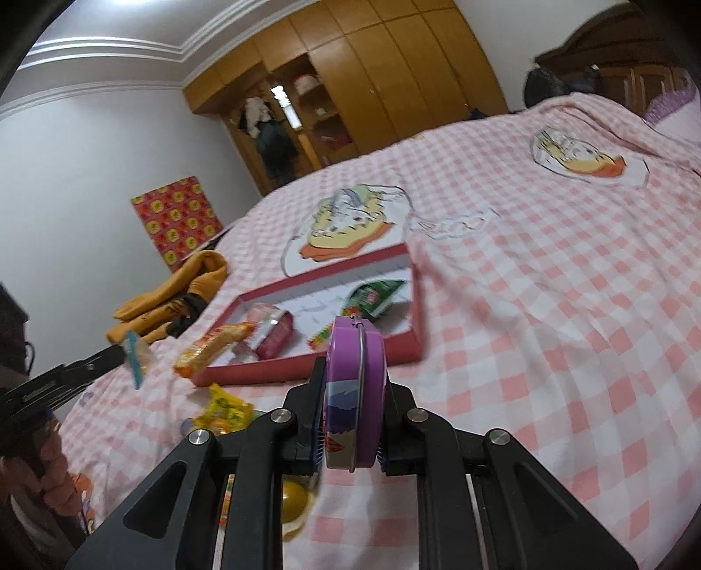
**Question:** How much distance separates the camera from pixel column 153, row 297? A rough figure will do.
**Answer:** ~56cm

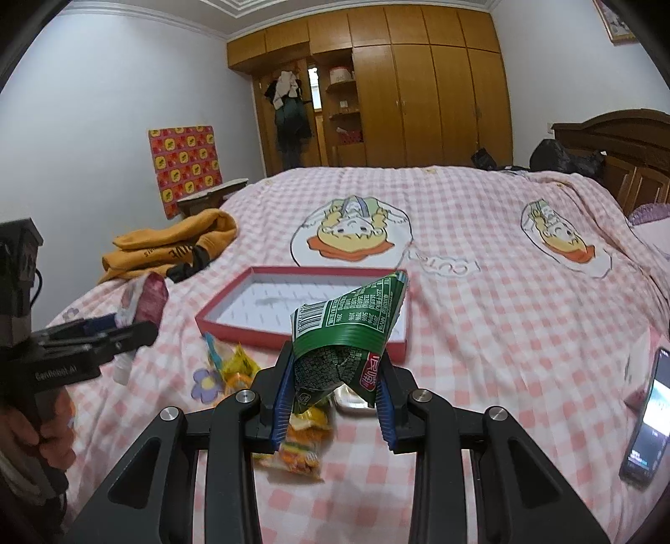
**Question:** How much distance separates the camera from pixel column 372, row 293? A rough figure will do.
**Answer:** ~10cm

